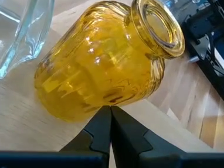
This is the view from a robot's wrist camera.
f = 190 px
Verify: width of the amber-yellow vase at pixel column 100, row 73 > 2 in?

yes

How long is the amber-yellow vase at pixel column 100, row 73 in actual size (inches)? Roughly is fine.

4

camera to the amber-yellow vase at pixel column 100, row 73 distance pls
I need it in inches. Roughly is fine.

4

